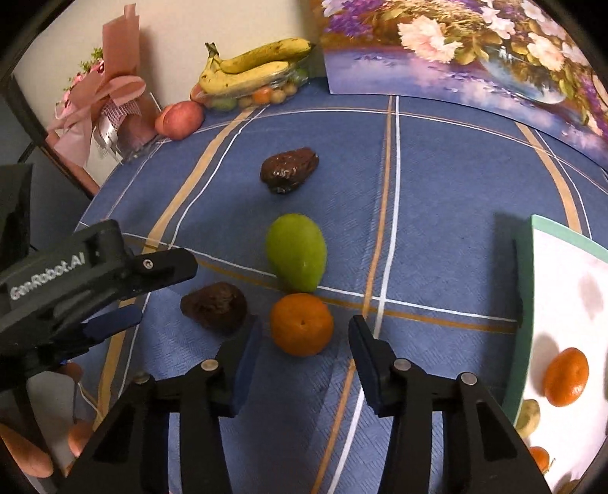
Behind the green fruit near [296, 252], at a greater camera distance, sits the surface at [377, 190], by 4 cm.
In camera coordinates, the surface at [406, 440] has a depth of 4 cm.
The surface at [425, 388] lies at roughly 6 cm from the camera.
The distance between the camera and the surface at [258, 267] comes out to 17 cm.
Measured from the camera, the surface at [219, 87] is 27 cm away.
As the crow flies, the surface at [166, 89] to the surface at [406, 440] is 67 cm.
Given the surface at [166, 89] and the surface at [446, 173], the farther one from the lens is the surface at [166, 89].
